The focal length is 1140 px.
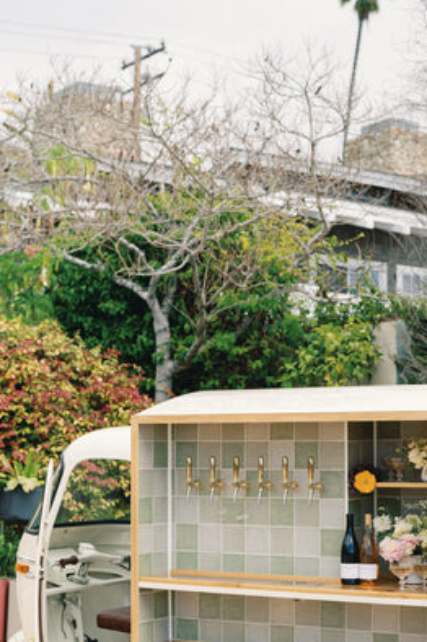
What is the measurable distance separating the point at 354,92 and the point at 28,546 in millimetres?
7636

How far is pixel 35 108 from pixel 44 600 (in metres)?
7.91

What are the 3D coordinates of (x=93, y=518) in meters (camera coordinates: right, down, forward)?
(-0.75, 1.23, 7.10)

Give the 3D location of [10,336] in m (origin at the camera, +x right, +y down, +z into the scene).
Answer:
(-1.97, 0.15, 11.20)

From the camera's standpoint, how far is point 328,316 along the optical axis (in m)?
13.4

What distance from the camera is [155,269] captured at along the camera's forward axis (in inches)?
507

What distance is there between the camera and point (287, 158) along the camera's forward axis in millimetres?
12670

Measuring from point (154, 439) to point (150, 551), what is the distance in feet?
2.01

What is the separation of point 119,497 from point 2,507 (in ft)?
8.47

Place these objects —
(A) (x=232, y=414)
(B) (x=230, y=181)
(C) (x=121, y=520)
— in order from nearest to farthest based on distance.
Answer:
(A) (x=232, y=414) → (C) (x=121, y=520) → (B) (x=230, y=181)

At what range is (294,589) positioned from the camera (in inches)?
220

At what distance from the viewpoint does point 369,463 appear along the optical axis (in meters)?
6.11

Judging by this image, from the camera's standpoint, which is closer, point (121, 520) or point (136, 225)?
point (121, 520)

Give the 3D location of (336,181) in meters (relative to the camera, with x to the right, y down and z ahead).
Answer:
(1.43, -1.62, 13.36)

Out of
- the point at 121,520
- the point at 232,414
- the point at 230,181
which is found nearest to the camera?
the point at 232,414

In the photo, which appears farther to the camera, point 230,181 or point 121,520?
point 230,181

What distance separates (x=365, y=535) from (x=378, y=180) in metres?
10.3

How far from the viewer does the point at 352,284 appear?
14.4m

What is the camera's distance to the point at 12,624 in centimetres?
922

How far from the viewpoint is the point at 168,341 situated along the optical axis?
13.0 meters

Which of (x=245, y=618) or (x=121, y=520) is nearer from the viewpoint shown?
(x=245, y=618)

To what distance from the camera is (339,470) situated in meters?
5.93

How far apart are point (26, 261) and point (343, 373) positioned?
4318 millimetres
